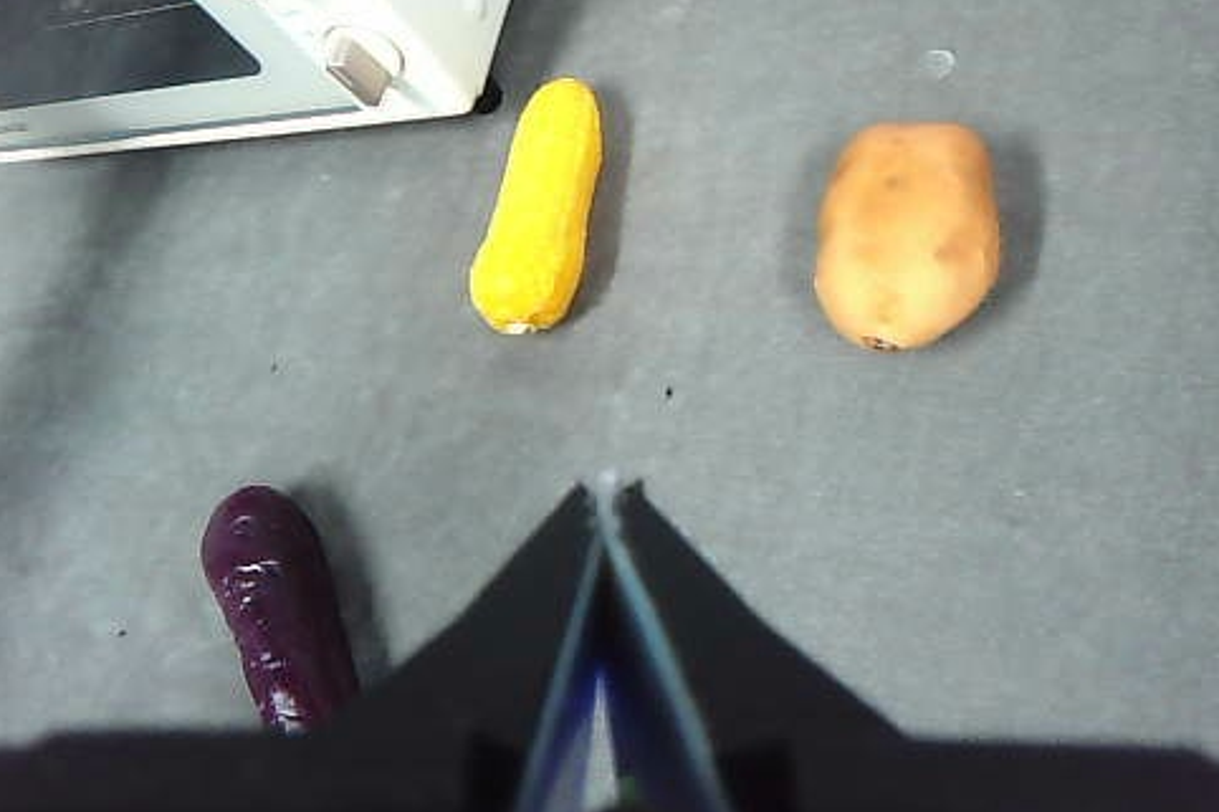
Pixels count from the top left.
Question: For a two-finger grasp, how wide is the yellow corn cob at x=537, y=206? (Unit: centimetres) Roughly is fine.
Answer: 4

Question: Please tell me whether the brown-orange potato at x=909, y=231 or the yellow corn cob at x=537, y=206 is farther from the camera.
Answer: yellow corn cob

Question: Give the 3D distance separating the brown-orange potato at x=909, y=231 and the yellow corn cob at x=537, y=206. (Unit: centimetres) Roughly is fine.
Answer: 17

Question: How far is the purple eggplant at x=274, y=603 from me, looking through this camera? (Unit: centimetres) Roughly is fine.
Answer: 45

